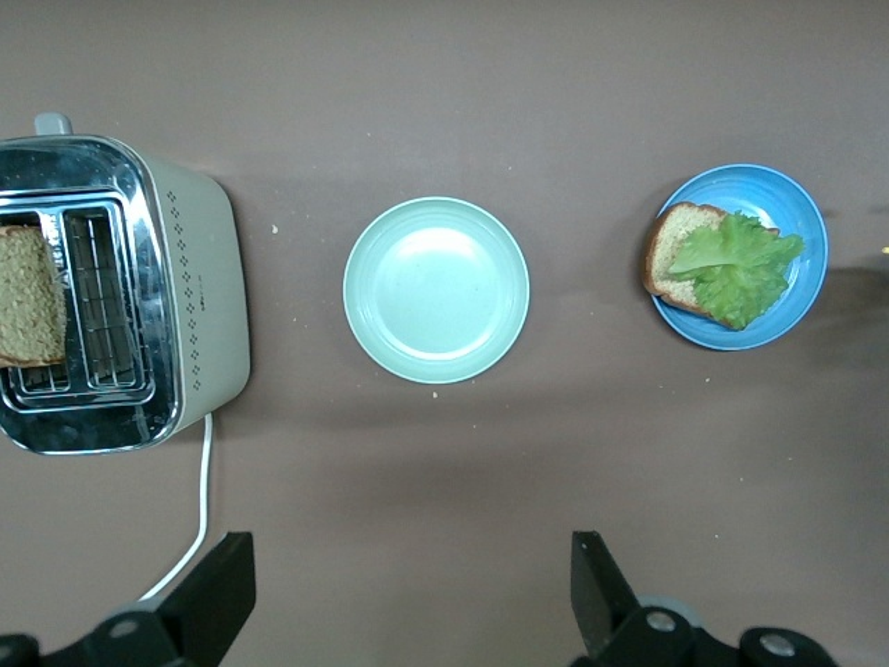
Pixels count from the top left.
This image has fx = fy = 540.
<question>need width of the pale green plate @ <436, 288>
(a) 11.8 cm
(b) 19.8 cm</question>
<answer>b</answer>
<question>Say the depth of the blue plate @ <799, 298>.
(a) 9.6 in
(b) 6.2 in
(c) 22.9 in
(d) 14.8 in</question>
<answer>c</answer>
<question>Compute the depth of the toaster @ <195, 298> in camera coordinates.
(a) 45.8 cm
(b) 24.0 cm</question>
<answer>a</answer>
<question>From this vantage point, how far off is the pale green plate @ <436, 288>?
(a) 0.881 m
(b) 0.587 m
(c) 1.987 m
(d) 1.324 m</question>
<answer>b</answer>
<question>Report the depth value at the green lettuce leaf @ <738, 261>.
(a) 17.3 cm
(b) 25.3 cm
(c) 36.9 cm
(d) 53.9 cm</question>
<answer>d</answer>
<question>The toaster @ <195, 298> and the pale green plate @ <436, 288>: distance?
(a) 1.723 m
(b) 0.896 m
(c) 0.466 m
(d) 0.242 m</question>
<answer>d</answer>
